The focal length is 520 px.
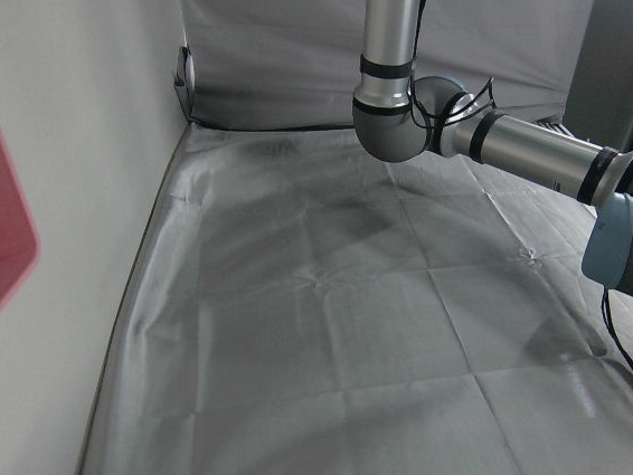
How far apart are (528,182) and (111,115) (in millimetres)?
782

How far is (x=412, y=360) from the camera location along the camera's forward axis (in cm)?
68.9

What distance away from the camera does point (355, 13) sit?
1.151m

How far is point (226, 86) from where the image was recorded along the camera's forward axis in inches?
48.06

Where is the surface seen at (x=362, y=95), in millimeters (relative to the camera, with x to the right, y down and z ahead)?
(72, -219, 799)

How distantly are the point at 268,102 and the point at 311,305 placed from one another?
634 mm

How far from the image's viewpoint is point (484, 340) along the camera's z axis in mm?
717

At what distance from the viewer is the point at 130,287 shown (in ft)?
2.455

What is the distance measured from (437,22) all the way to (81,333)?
992 millimetres

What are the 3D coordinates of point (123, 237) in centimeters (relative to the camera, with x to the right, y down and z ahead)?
(-27.5, 0.0, 74.1)

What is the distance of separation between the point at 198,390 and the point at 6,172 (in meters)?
0.434

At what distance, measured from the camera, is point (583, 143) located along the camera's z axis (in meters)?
0.777

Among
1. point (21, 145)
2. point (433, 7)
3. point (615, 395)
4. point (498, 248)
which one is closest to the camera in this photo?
point (21, 145)

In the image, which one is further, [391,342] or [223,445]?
[391,342]

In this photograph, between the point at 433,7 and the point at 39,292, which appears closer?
the point at 39,292

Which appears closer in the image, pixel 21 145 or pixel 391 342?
pixel 21 145

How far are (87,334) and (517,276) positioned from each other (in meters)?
0.628

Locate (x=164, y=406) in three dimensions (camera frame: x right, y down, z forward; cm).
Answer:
(-18.4, 20.5, 62.7)

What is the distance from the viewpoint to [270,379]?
26.20 inches

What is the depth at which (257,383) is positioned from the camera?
0.659 metres

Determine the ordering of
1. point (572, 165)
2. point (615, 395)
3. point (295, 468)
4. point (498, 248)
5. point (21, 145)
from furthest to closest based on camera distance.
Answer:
point (498, 248)
point (572, 165)
point (615, 395)
point (295, 468)
point (21, 145)

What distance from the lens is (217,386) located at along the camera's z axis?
2.149 ft

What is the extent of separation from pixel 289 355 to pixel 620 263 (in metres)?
0.429
